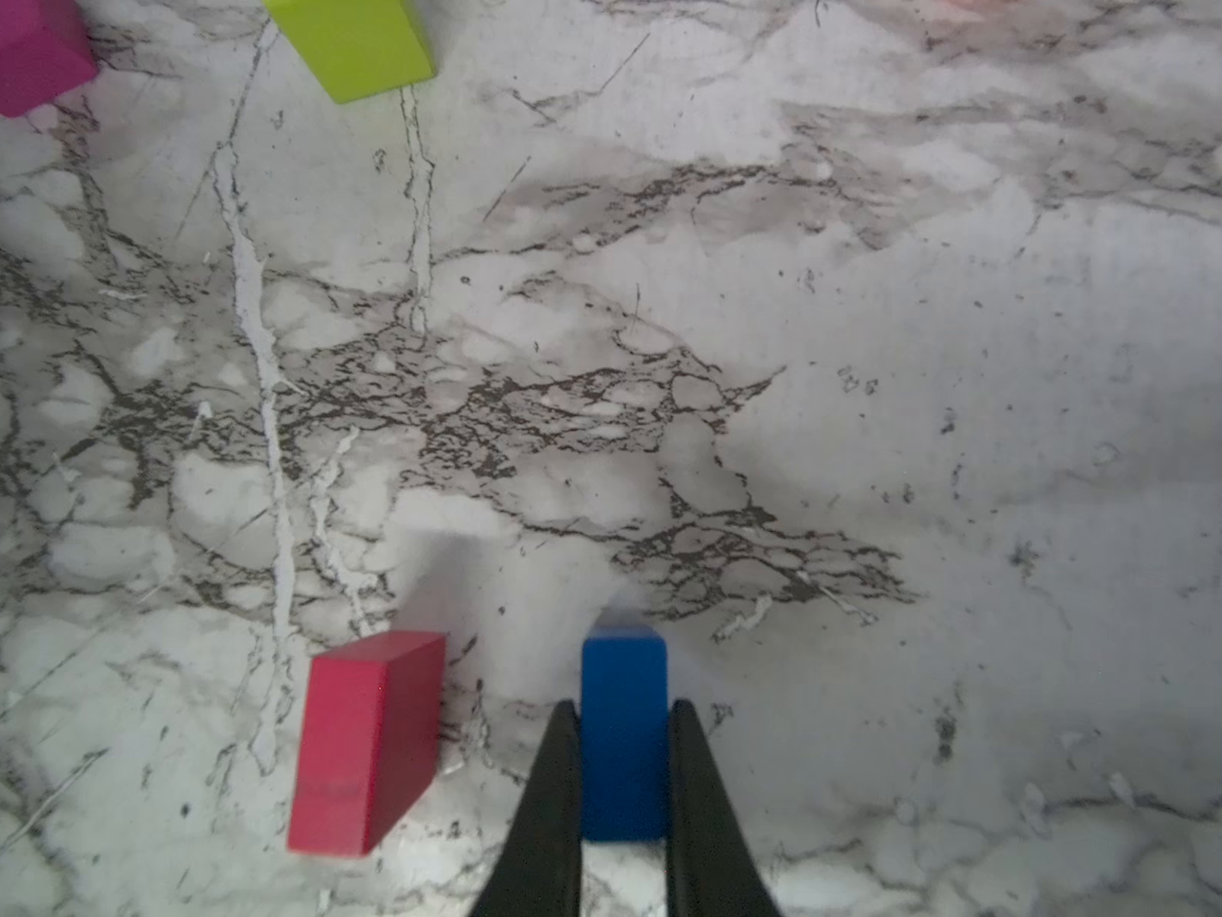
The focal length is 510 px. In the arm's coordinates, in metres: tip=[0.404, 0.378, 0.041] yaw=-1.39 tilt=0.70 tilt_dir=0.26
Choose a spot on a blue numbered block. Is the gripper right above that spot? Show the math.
Blue numbered block: at (623, 675)
Spot straight below the gripper: (624, 732)
Error right in the picture ≈ 0.001 m
Error up in the picture ≈ 0.011 m
Picture right, in the arm's axes = (cos(yaw), sin(yaw)) = (cos(-1.39), sin(-1.39)) = (0.180, -0.984)
Picture up, in the arm's axes = (-sin(yaw), cos(yaw)) = (0.984, 0.180)
Move = error right · picture right + error up · picture up = 0.001 · (0.180, -0.984) + 0.011 · (0.984, 0.180) = (0.011, 0.001) m
New position = tip + move = (0.404, 0.378) + (0.011, 0.001) = (0.415, 0.379) m
Distance to move = √(0.011² + 0.001²) = 0.011 m
Lined up (within 0.02 m)? 0.011 < 0.02, so yes
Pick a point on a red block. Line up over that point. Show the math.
Red block: at (371, 739)
Spot straight below the gripper: (624, 732)
Error right in the picture ≈ -0.044 m
Error up in the picture ≈ 0.000 m
Picture right, in the arm's axes = (cos(yaw), sin(yaw)) = (cos(-1.39), sin(-1.39)) = (0.180, -0.984)
Picture up, in the arm's axes = (-sin(yaw), cos(yaw)) = (0.984, 0.180)
Move = error right · picture right + error up · picture up = -0.044 · (0.180, -0.984) + 0.000 · (0.984, 0.180) = (-0.008, 0.043) m
New position = tip + move = (0.404, 0.378) + (-0.008, 0.043) = (0.396, 0.421) m
Distance to move = √((-0.008)² + 0.043²) = 0.044 m
Lined up already (within 0.02 m)? 0.044 ≥ 0.02, so no
